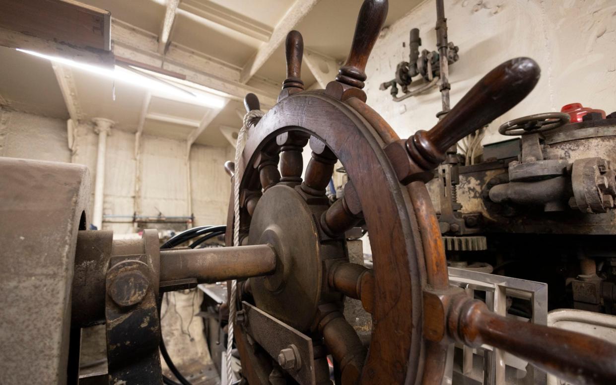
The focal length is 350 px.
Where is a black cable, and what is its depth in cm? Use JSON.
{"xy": [169, 357], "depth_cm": 125.5}
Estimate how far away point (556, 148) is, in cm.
106.4
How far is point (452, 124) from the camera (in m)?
0.51
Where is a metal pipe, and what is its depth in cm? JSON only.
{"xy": [217, 263], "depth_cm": 73.1}
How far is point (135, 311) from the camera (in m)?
0.61
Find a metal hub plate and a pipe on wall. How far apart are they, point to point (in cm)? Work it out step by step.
Metal hub plate: at (293, 257), depth ≈ 77.6 cm
Pipe on wall: at (100, 168), depth ≈ 332.7 cm
Offset across the image ≈ 198.4 cm
Depth offset = 332.7 - 77.6 = 255.1 cm
Total distance = sqrt(offset across the image^2 + depth offset^2) = sqrt(198.4^2 + 255.1^2) = 323.2 cm
